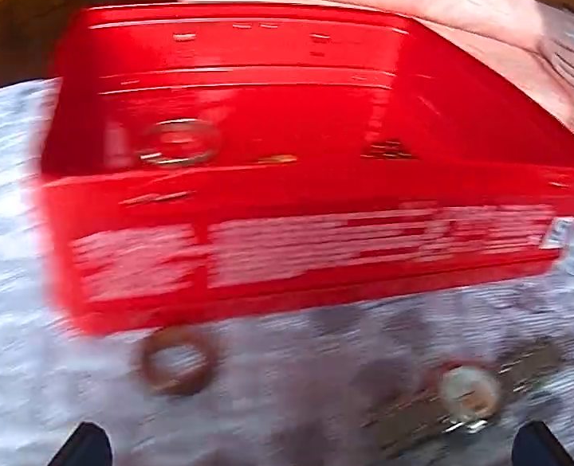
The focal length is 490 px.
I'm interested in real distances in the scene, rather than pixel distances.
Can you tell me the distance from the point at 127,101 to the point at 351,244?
0.752 ft

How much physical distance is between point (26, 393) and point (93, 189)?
7.9cm

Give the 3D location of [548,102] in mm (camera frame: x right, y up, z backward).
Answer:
(444, 238, -741)

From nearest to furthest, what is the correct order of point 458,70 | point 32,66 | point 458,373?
point 458,373 < point 458,70 < point 32,66

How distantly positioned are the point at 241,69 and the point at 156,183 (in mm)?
242

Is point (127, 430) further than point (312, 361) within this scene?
No

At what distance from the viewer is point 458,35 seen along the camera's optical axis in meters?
0.854

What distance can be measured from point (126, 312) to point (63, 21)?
2.509m

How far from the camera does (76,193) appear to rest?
0.440ft

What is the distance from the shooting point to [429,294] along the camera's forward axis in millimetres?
215

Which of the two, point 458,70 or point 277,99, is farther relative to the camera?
point 277,99

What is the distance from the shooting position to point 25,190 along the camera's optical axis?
0.784 ft

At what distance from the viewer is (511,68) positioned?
0.788 m

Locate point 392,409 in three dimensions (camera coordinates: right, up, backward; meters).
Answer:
(0.037, -0.061, -0.160)

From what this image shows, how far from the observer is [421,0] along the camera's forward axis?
855mm

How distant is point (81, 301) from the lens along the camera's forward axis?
0.528 feet

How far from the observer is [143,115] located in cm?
32.6
